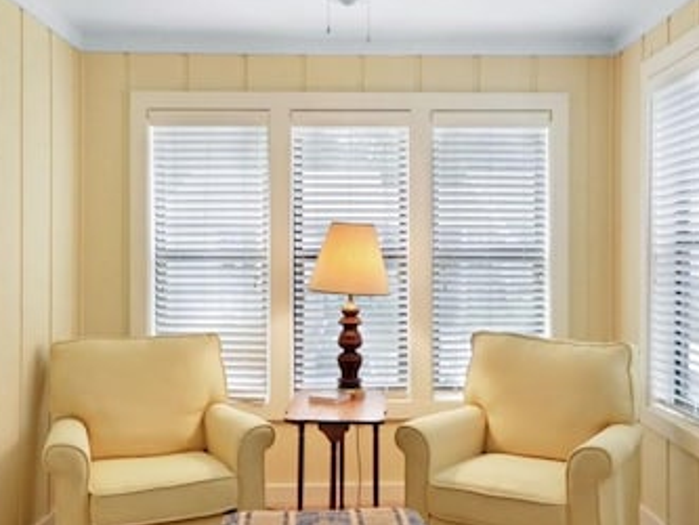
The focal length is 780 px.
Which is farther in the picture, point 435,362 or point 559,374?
point 435,362

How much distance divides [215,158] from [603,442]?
7.89 ft

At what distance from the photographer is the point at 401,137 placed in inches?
166

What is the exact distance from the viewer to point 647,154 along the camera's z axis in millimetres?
3743

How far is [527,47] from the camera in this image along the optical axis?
4195 millimetres

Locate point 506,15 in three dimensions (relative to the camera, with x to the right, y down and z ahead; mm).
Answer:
(774, -1213, 3741)

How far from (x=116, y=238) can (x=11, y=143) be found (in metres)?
1.02

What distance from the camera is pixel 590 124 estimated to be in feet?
13.9

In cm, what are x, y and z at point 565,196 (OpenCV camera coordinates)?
(118, -36, 423)

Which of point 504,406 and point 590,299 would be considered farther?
point 590,299

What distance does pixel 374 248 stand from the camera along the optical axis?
12.2ft

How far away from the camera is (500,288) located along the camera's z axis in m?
4.28

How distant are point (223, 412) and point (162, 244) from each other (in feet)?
3.78

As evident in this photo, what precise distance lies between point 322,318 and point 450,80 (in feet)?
4.85

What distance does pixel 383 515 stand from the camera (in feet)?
8.34

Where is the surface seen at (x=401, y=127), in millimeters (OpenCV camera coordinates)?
(286, -741, 4187)

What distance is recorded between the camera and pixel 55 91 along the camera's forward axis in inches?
149

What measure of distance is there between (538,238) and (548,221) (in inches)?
4.3

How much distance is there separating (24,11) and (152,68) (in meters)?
0.89

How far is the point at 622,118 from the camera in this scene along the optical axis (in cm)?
414
